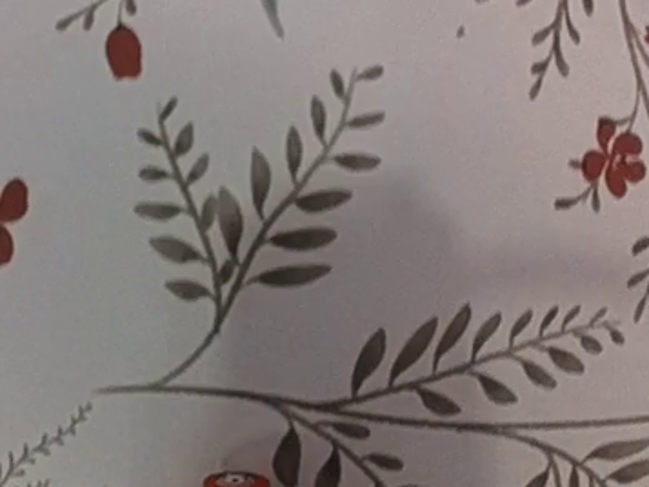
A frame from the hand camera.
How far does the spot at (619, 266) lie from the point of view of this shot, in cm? 9.9
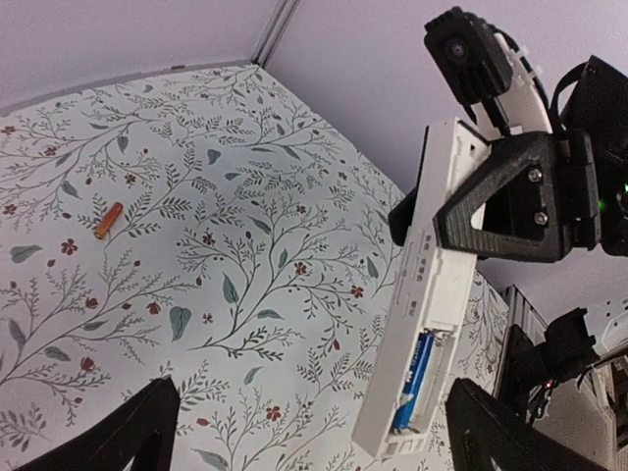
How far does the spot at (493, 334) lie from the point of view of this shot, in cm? 47.5
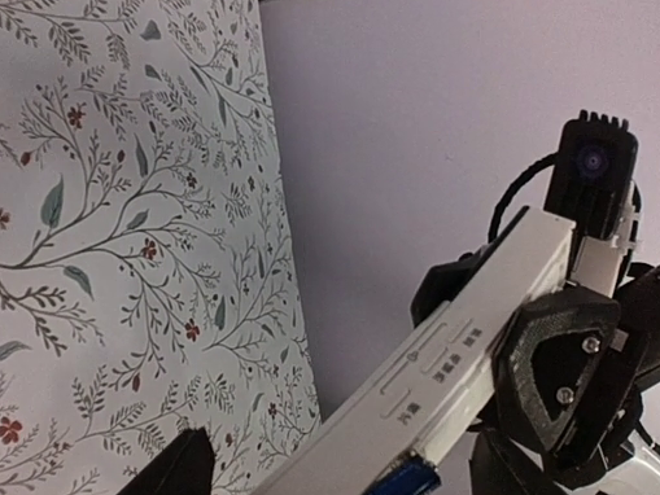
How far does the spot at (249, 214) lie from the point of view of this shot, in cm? 47.3
